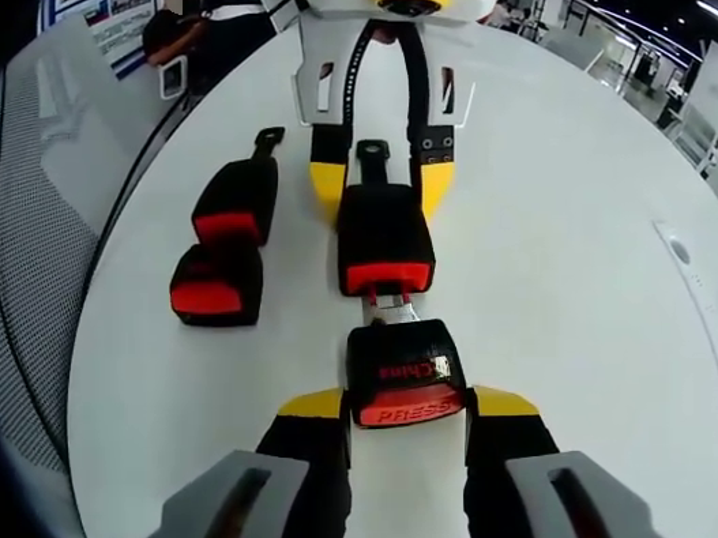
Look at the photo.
The spot at (x=507, y=382) has a depth from the camera of 13 cm.
Looking through the camera, the spot at (x=209, y=134) is about 28 cm away.
The vector from the spot at (x=519, y=166) to the spot at (x=507, y=382) has a length of 21 cm.
The spot at (x=357, y=440) appears at a camera distance of 12 cm.
From the camera's viewpoint, the closer of the spot at (x=195, y=407) and the spot at (x=519, y=166) is the spot at (x=195, y=407).
The z-distance from the camera to the spot at (x=466, y=323) is 15 cm.
The estimated depth of the spot at (x=563, y=296) from the camera is 16 cm.
